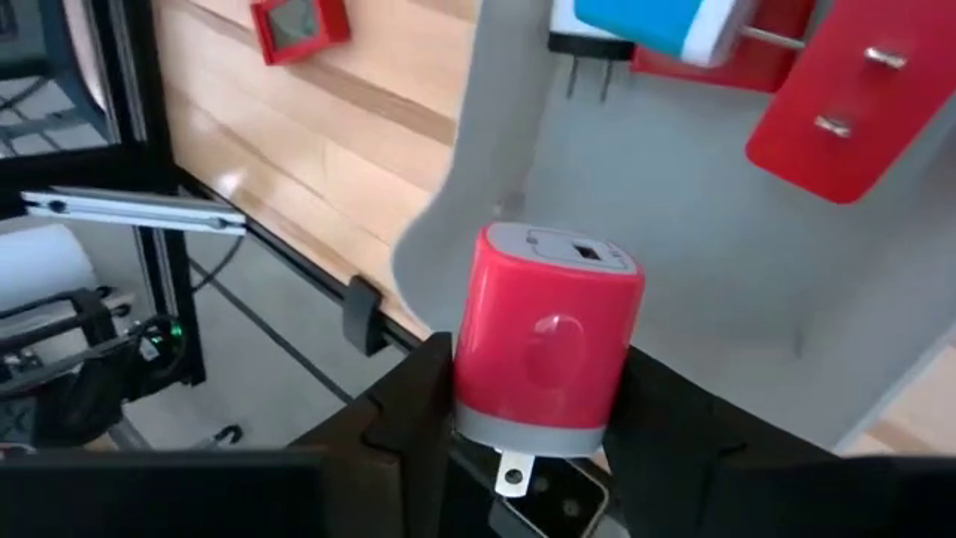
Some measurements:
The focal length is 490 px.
**Estimate the distance from the camera to the red plug adapter.**
0.080 metres, roughly.

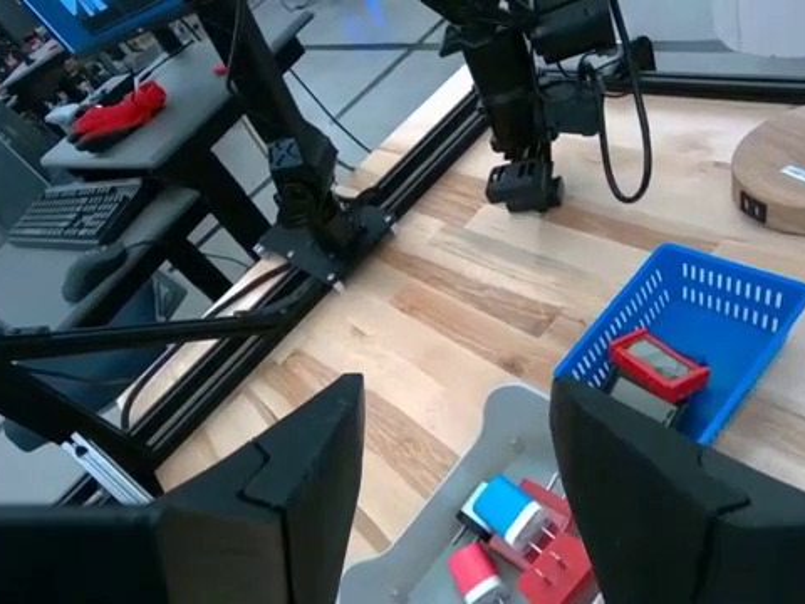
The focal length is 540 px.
**Estimate the distance from the camera to the blue basket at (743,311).**
0.421 metres, roughly.

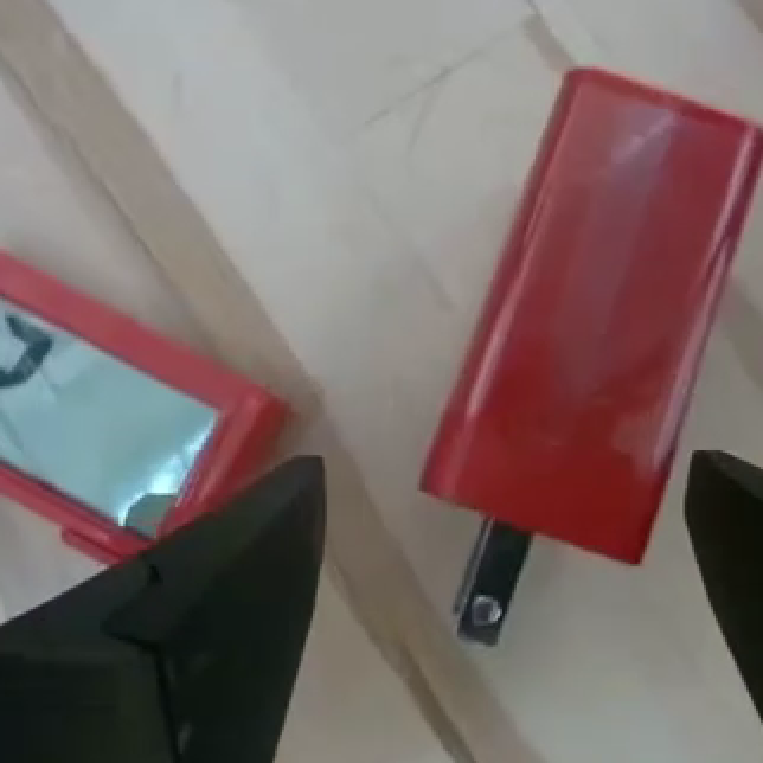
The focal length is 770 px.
**Estimate the distance from the camera to the light display.**
0.121 metres, roughly.

